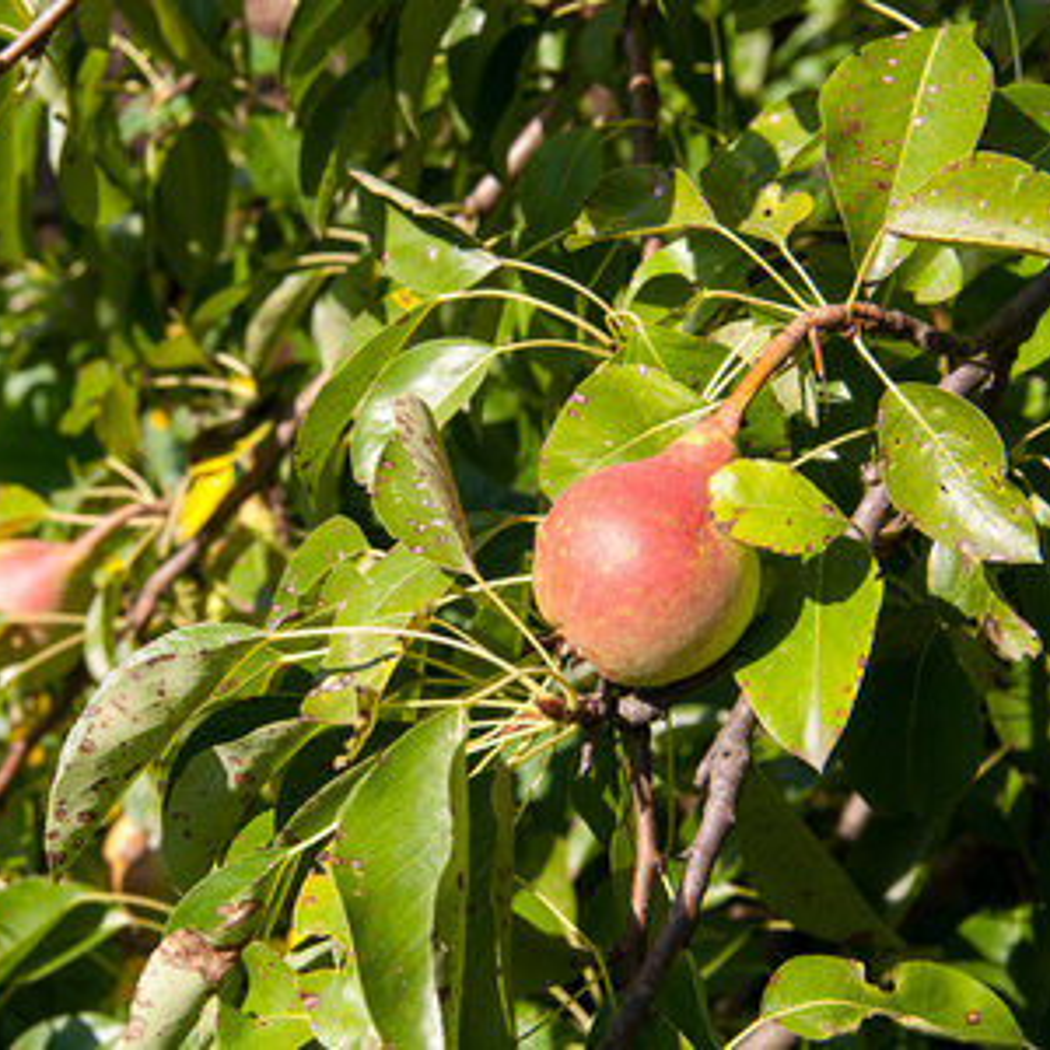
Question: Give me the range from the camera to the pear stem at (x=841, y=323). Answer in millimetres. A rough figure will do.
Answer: 524

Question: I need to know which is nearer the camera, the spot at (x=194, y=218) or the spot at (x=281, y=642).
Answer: spot at (x=281, y=642)

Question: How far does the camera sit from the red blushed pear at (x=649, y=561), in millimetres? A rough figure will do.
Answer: 488

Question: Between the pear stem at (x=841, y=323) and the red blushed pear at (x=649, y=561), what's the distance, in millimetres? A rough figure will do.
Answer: 79

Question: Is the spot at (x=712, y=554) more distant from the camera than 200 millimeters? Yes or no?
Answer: yes

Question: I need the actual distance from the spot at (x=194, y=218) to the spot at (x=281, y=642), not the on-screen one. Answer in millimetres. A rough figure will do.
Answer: 312

